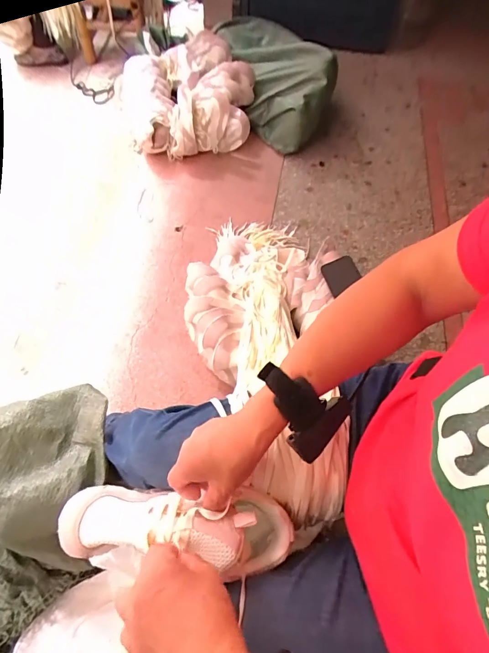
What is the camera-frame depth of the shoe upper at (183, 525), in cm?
39.7
